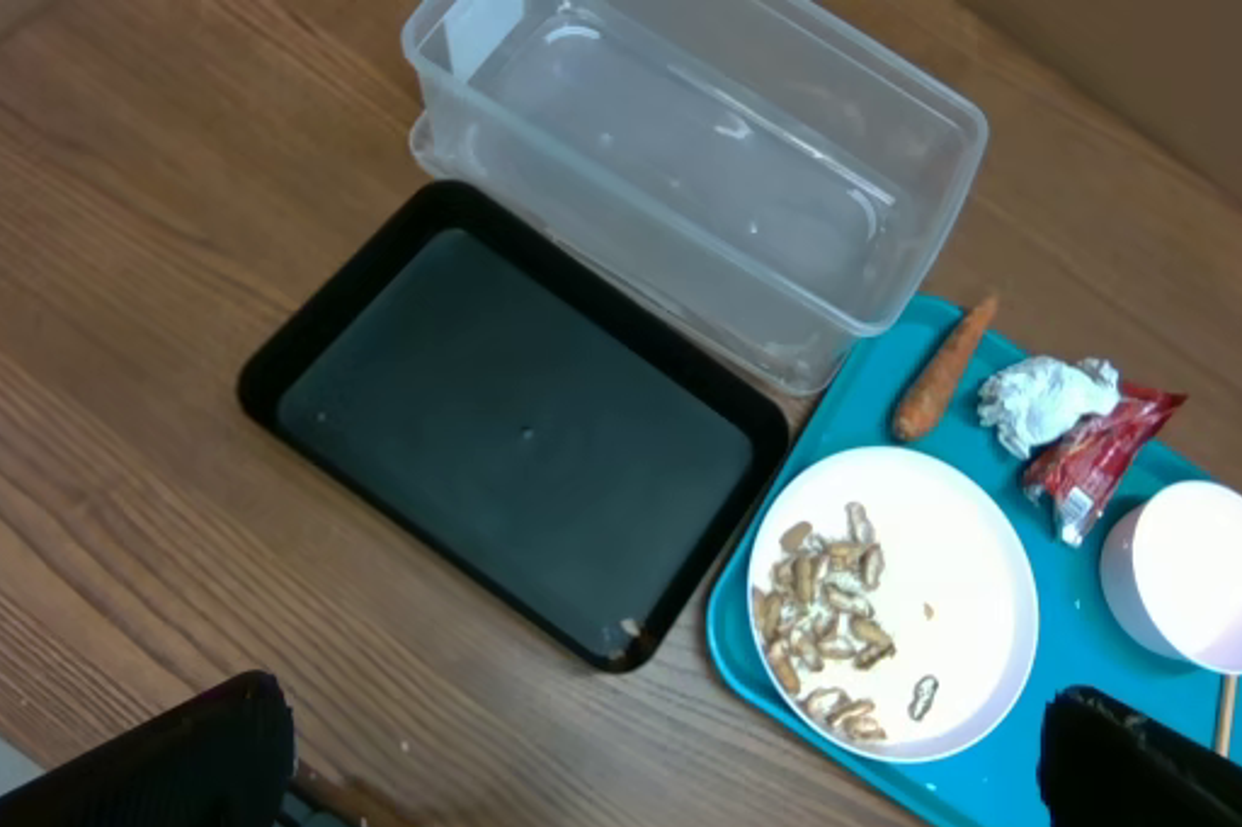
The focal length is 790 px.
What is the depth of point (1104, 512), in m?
0.538
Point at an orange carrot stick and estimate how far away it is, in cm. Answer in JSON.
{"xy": [927, 396], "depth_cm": 50.6}
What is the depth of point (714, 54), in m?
0.550
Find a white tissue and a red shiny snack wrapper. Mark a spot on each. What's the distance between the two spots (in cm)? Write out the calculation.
White tissue: pixel (1041, 391), depth ≈ 51.3 cm
Red shiny snack wrapper: pixel (1080, 469), depth ≈ 51.4 cm
Offset in the image plane ≈ 5.7 cm
Depth offset = 51.4 − 51.3 = 0.1 cm
Total distance = √(offset in the image plane² + depth offset²) = √(5.7² + 0.1²) = 5.7 cm
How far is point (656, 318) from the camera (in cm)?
49.4
